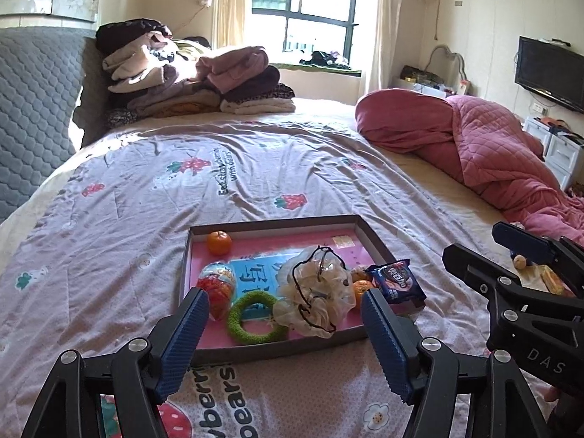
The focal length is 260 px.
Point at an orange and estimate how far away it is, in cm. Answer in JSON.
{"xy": [220, 242], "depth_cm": 39.0}
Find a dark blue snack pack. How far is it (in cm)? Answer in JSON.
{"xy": [396, 282], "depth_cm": 30.8}
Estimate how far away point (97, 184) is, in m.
0.530
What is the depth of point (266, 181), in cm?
60.5
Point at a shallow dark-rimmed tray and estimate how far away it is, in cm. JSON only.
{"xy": [279, 346], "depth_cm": 25.3}
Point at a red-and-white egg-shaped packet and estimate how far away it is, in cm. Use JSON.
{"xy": [217, 286], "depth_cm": 28.7}
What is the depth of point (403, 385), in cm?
6.5
